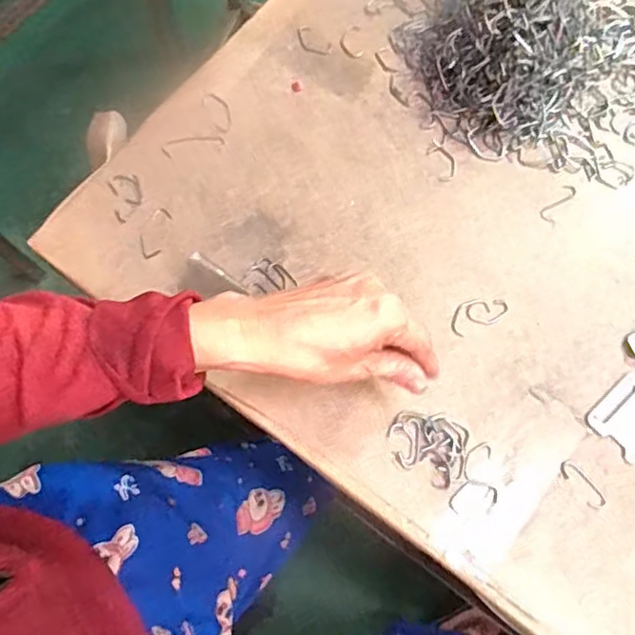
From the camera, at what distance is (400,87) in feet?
1.706

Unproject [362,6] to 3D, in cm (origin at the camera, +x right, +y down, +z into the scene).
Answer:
(4.0, -27.8, 54.6)

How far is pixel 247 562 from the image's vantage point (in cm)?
58.6

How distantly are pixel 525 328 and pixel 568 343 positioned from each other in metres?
0.033

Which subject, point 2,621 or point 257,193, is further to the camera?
point 257,193

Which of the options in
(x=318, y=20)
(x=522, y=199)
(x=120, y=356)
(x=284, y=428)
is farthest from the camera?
(x=318, y=20)

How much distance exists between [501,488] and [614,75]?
14.23 inches

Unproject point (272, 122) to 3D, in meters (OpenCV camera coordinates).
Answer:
(-0.037, -0.162, 0.511)

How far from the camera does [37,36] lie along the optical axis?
4.826 ft

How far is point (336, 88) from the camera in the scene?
20.55 inches

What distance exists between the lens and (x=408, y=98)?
1.696ft

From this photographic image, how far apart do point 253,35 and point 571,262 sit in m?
0.328

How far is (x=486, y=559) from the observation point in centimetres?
40.1

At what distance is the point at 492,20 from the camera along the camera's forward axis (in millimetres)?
467

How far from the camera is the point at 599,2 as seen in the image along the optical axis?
0.542m

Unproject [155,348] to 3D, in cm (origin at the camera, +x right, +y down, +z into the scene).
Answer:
(-8.5, 1.6, 32.8)

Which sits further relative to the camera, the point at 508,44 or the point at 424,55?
the point at 424,55

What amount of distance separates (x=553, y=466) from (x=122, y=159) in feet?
1.319

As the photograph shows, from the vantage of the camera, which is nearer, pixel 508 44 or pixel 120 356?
pixel 120 356

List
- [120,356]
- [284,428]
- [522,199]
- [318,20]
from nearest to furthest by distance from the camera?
[120,356]
[284,428]
[522,199]
[318,20]

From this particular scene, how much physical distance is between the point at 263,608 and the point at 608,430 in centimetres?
80.4

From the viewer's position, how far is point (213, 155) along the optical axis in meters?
0.502

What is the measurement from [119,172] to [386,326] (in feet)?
0.905
